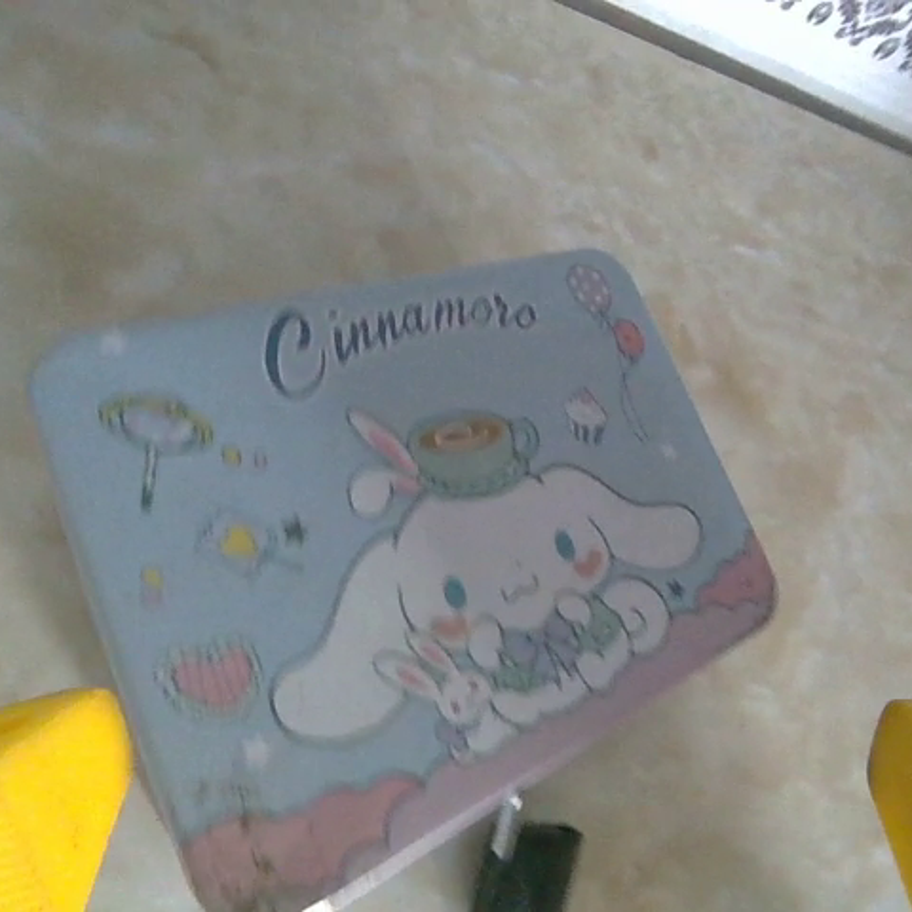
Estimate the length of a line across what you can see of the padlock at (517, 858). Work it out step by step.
Physical size ≈ 2.9 cm
Edge pixels: (483, 849), (573, 873)
Size in the image = √((573 - 483)² + (873 - 849)²) = 93 px
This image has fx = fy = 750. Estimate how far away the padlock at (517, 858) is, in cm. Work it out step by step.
Distance from the camera = focal length × physical size / size in the image = 750 × 2.9 / 93 = 23.4 cm
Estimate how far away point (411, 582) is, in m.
0.175
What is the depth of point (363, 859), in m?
0.151
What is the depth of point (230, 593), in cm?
15.6
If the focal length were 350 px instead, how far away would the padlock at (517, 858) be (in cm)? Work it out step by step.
Distance from the camera = focal length × physical size / size in the image = 350 × 2.9 / 93 = 10.9 cm
